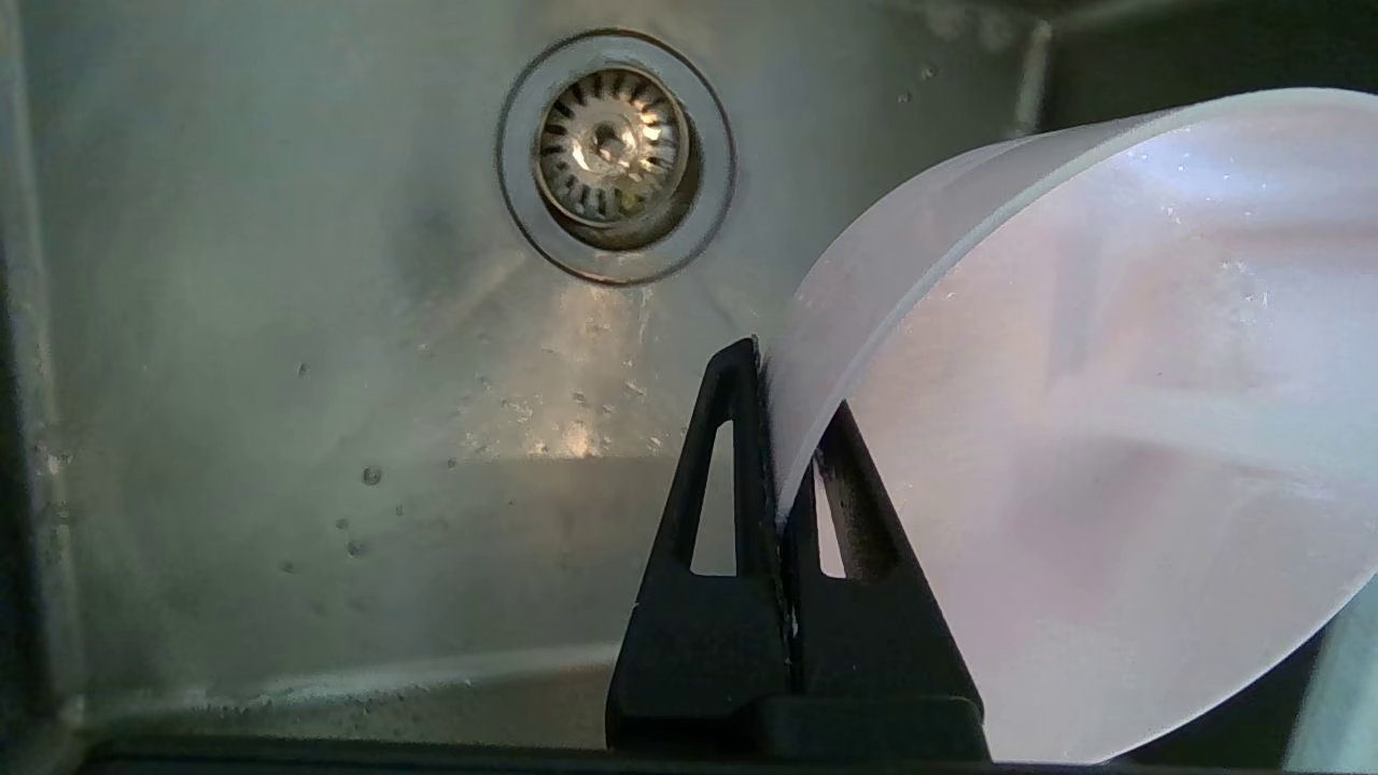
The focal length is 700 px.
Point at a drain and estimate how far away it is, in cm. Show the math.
Pixel: (615, 141)
Opposite edges: (500, 158), (732, 158)
Apparent size = 732 - 500 = 232 px
Actual size: about 11.7 cm
Distance = focal length * actual size / apparent size = 700 * 11.7 / 232 = 35.3 cm
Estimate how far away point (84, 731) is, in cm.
31.9
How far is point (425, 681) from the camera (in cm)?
37.0
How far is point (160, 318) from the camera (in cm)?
29.4
